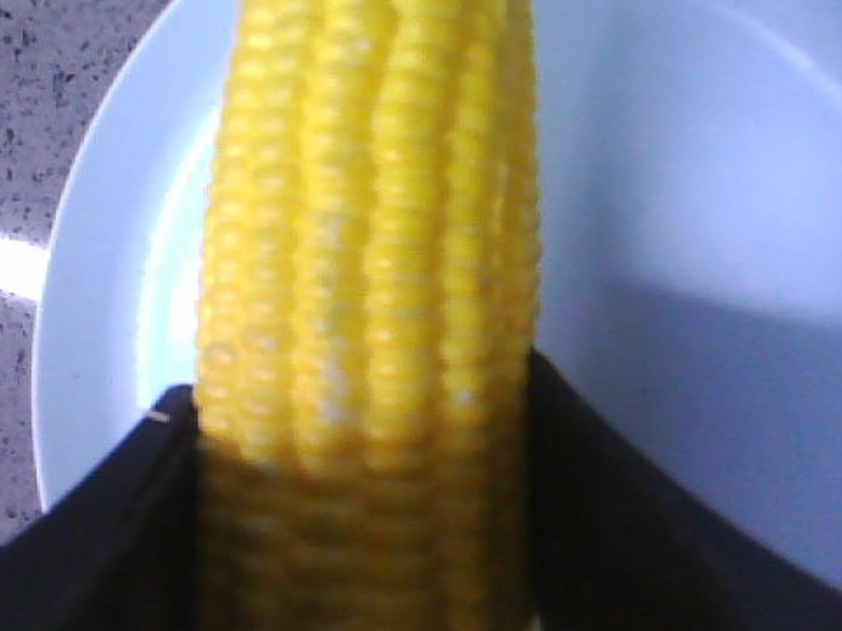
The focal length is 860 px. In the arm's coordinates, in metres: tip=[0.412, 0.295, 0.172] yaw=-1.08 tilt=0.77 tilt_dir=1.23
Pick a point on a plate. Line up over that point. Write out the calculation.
Plate: pixel (727, 41)
Going straight down, the gripper lands at: (372, 446)
Gap right in the picture ≈ 0.043 m
Gap up in the picture ≈ 0.057 m
Picture right, in the arm's axes = (cos(yaw), sin(yaw)) = (cos(-1.08), sin(-1.08)) = (0.471, -0.882)
Picture up, in the arm's axes = (-sin(yaw), cos(yaw)) = (0.882, 0.471)
Move = gap right * picture right + gap up * picture up = 0.043 * (0.471, -0.882) + 0.057 * (0.882, 0.471) = (0.071, -0.011) m
Goal = tip + move = (0.412, 0.295) + (0.071, -0.011) = (0.483, 0.284) m
Distance to move = sqrt(0.071^2 + (-0.011)^2) = 0.072 m
Lined up to begin with (within 0.02 m)? 0.072 >= 0.02, so no
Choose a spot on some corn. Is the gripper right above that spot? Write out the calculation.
Corn: pixel (368, 307)
Going straight down, the gripper lands at: (372, 446)
Gap right in the picture ≈ 0.017 m
Gap up in the picture ≈ 0.016 m
Picture right, in the arm's axes = (cos(yaw), sin(yaw)) = (cos(-1.08), sin(-1.08)) = (0.471, -0.882)
Picture up, in the arm's axes = (-sin(yaw), cos(yaw)) = (0.882, 0.471)
Move = gap right * picture right + gap up * picture up = 0.017 * (0.471, -0.882) + 0.016 * (0.882, 0.471) = (0.022, -0.007) m
Goal = tip + move = (0.412, 0.295) + (0.022, -0.007) = (0.434, 0.288) m
Distance to move = sqrt(0.022^2 + (-0.007)^2) = 0.023 m
Lined up (within 0.02 m)? 0.023 >= 0.02, so no
